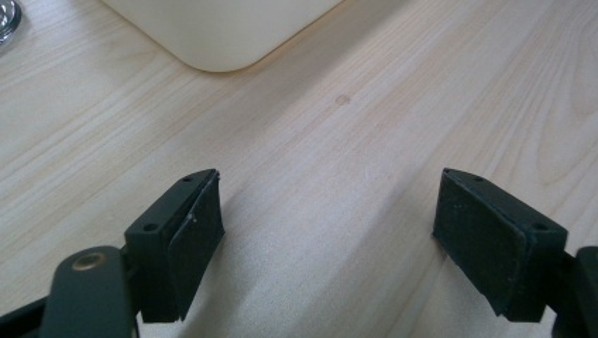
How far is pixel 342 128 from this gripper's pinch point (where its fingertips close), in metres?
0.028

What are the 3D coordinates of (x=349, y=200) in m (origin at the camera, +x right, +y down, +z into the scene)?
(0.018, 0.011, 0.111)

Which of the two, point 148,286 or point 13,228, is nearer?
point 148,286

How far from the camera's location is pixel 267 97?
134 mm

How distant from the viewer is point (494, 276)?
0.064m

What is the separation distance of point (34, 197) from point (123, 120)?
0.042 metres

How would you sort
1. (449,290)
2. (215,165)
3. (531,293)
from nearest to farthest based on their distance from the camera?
(531,293) < (449,290) < (215,165)

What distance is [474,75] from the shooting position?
0.466ft

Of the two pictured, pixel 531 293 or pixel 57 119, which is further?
pixel 57 119

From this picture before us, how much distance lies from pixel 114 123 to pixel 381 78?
4.62 inches

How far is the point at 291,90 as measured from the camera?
136mm

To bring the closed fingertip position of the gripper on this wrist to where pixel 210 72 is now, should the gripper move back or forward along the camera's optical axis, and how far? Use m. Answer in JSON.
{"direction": "forward", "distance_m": 0.027}

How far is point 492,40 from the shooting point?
0.154 metres

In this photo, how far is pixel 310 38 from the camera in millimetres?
153

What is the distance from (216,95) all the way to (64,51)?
8.2 cm

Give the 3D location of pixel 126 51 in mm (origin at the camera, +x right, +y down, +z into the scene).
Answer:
(-84, -57, 147)

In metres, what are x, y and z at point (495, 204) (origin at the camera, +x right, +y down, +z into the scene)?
(0.042, 0.008, 0.065)

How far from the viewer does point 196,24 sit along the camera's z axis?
11.4 centimetres

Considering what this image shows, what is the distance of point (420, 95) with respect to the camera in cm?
13.5

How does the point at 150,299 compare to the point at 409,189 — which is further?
the point at 409,189

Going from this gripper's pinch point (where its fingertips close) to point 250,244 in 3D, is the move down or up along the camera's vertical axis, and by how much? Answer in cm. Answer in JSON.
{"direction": "down", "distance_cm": 1.8}

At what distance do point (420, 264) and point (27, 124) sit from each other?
0.162 metres

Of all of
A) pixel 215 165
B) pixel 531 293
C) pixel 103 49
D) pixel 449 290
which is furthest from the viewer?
pixel 103 49

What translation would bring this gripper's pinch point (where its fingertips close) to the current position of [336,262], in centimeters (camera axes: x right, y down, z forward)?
(0.2, 2.3, -1.4)

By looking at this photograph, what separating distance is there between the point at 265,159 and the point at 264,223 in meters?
0.026

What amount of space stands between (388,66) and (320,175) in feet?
0.220

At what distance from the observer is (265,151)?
0.120 m
